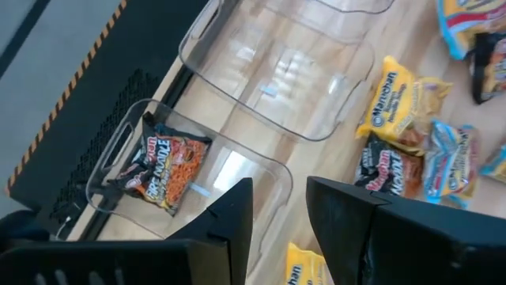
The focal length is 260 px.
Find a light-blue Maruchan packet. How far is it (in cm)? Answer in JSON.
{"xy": [470, 17], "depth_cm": 43.2}
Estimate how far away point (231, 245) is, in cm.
6.0
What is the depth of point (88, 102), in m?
1.25
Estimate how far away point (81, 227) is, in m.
0.43
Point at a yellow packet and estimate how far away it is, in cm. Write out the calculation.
Position in the image: (406, 104)
Opposite edges: (391, 142), (416, 76)
Size in the image = √((416 - 391)² + (142 - 76)²) = 71 px
Actual size ≈ 11.9 cm
Distance from the camera = focal length × actual size / size in the image = 260 × 11.9 / 71 = 43.6 cm
